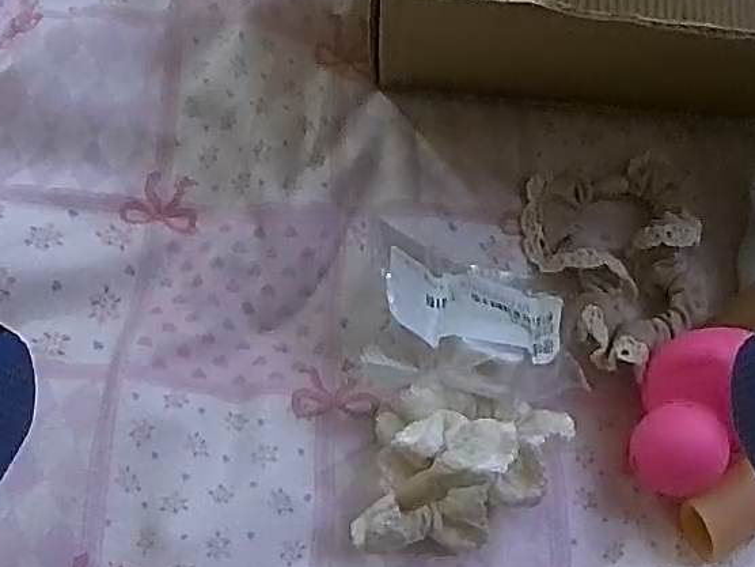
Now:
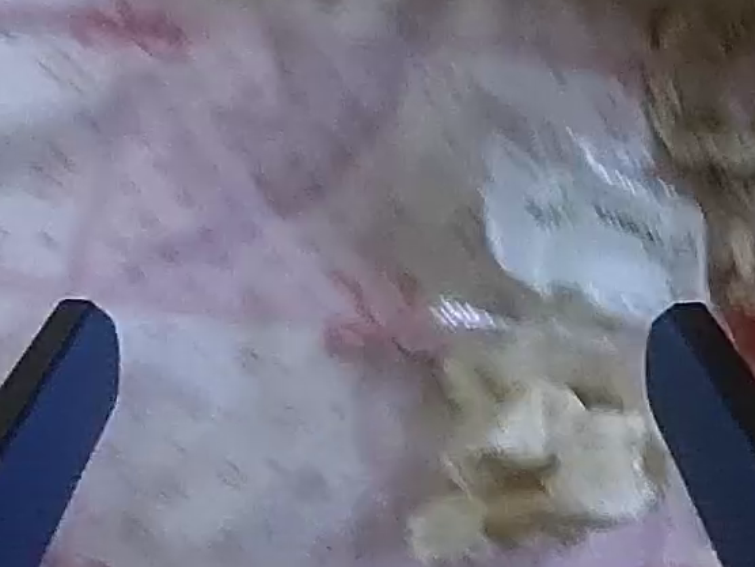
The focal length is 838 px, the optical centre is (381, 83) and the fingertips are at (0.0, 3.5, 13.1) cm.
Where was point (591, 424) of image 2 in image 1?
[472, 427]
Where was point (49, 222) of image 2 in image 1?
[99, 333]
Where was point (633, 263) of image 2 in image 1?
[500, 325]
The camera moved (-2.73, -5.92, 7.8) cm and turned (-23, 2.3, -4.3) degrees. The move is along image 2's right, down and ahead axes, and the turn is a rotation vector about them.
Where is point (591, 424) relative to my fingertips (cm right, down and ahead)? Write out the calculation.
In image 1: (472, 427)
Lens distortion: large, but it has little effect on this depth
Without the rotation = (472, 427) rotated by (23, -2.3, 4.3) degrees = (420, 77)
Parallax in y = 77 - 424 = -347 px
Pixels from centre = 77 - 83 = -6 px
Depth = (focal length * move down - pixels from centre * move ahead) / parallax = (838 * (-5.92) - (-6) * 7.8) / (-347) = (-4960.96 - (-46.8)) / (-347) = -4914.16 / (-347) = 14.2 cm
Right of the camera: about 3.8 cm
Down from the camera: about 6.2 cm
Offset = (right, down, depth) - fingertips = (3.8, 6.2, 14.2) - (0.0, 3.5, 13.1) = (3.8, 2.7, 1.1) cm
Would the fingertips close on that exact spot? no
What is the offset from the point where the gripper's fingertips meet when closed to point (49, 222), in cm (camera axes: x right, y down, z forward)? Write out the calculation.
In image 1: (99, 333)
Lens distortion: large, but it has little effect on this depth
Without the rotation = (99, 333) rotated by (23, -2.3, 4.3) degrees = (65, -32)
Parallax in y = -32 - 222 = -254 px
Pixels from centre = -32 - 83 = -115 px
Depth = (focal length * move down - pixels from centre * move ahead) / parallax = (838 * (-5.92) - (-115) * 7.8) / (-254) = (-4960.96 - (-897)) / (-254) = -4063.96 / (-254) = 16.0 cm
Right of the camera: about -6.8 cm
Down from the camera: about 2.8 cm
Offset = (right, down, depth) - fingertips = (-6.8, 2.8, 16.0) - (0.0, 3.5, 13.1) = (-6.8, -0.7, 2.9) cm
Would the fingertips close on that exact spot? no
